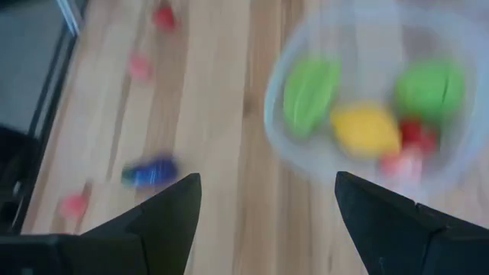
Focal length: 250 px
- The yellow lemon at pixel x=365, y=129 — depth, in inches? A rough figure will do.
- 8 inches.
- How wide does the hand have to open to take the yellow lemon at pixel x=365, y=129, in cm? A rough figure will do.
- 5 centimetres.
